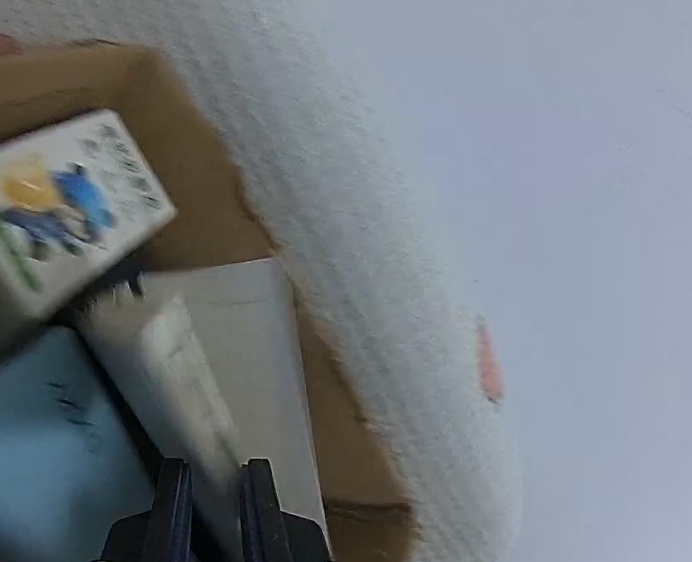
Prompt: Out of point (644,554) and point (452,19), which is closer in? Return JSON.
Response: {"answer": "point (452,19)"}

Prompt: Out of point (213,30) and point (539,229), which is closer in? Return JSON.
Response: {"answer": "point (213,30)"}

Prompt: Out of point (636,238) and point (168,163), which is closer in? Return JSON.
Response: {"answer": "point (168,163)"}

Prompt: Roughly how far is point (213,30) from point (168,163) in the actual scene, in meters? Return JSON.
Response: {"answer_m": 0.071}

Prompt: what is distance of point (558,183) to the camera
Give it in meters. Return JSON.
Response: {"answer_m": 0.333}

